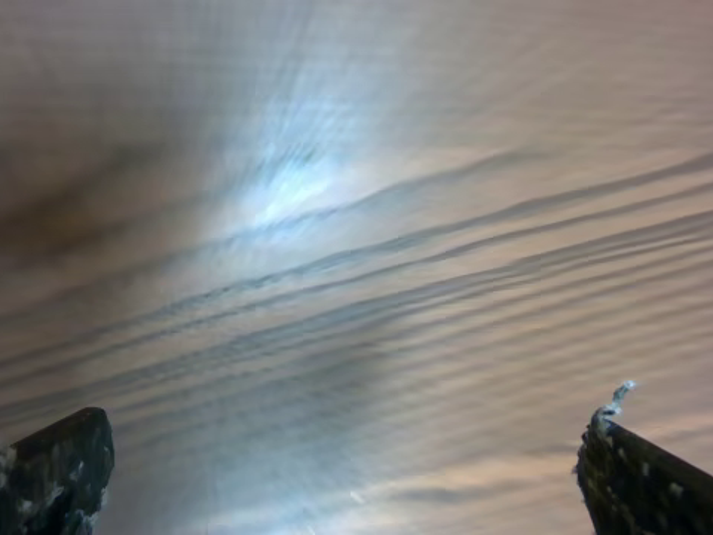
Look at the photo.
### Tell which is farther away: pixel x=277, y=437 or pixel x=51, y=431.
Pixel x=277, y=437

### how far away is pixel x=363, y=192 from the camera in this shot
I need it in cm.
About 16.7 centimetres

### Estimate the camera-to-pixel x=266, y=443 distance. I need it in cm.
About 16.8 centimetres

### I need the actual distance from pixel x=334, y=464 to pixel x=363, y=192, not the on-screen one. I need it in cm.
About 10.0 centimetres

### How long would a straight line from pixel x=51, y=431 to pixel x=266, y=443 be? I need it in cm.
About 9.8 centimetres

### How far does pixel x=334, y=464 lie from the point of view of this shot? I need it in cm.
About 17.8 centimetres

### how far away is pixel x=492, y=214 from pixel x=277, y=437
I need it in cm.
About 11.4 centimetres

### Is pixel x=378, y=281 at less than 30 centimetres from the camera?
Yes

